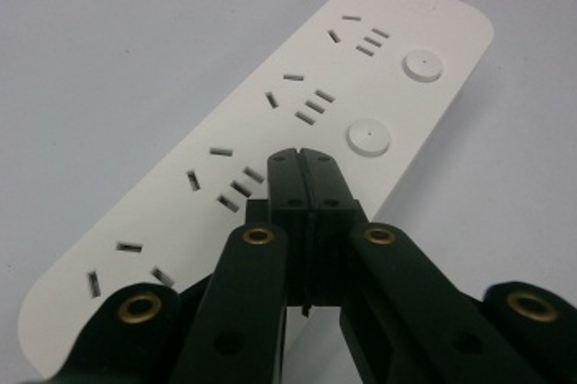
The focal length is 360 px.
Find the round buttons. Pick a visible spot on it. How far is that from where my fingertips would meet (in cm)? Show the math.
Where the fingertips would meet: at (289, 182), depth ≈ 10.8 cm
Round buttons: at (368, 137), depth ≈ 12.6 cm
Ahead = object depth - fingertip depth = 12.6 - 10.8 = 1.8 cm
Right of the fingertips ≈ 2.9 cm
Down from the fingertips ≈ -1.7 cm
Distance = sqrt(ahead^2 + right^2 + down^2) = sqrt(1.8^2 + 2.9^2 + (-1.7)^2) = 3.8 cm
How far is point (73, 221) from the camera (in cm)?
14.4
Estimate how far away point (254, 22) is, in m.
0.198
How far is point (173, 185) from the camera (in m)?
0.119
